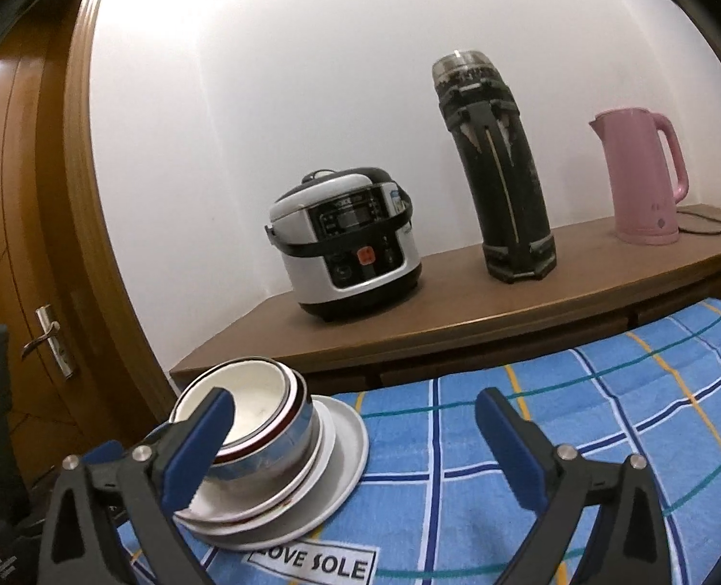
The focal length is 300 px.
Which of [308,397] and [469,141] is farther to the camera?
[469,141]

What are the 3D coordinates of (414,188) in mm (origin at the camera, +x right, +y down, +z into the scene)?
(125, -242, 647)

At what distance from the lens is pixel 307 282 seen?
411 millimetres

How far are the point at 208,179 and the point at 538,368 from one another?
78.1 cm

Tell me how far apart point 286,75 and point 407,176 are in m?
0.433

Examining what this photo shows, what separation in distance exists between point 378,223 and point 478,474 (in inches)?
12.32

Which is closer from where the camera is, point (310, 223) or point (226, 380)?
point (226, 380)

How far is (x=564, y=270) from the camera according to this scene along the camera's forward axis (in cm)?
34.3

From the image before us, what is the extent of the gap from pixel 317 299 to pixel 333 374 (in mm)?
110

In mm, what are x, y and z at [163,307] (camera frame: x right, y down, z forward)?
(-368, 25, 462)

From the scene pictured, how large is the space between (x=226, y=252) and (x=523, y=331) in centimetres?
65.5

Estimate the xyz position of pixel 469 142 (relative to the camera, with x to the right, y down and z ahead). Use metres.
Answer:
(0.145, -0.201, 0.339)

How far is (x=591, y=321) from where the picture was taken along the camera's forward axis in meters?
0.266

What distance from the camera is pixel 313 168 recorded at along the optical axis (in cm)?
68.0

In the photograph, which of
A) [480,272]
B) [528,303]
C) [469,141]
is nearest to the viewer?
[528,303]

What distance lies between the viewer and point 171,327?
0.472 meters

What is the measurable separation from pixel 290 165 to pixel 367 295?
473mm

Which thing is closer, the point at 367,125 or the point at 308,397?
the point at 308,397

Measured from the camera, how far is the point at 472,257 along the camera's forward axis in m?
0.543

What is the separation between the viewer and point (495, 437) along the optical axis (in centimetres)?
8.9

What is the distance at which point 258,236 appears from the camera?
0.766 m

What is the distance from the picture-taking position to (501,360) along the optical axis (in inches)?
11.88

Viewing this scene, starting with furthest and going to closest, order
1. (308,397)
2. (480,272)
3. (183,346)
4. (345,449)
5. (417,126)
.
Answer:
(417,126)
(183,346)
(480,272)
(345,449)
(308,397)
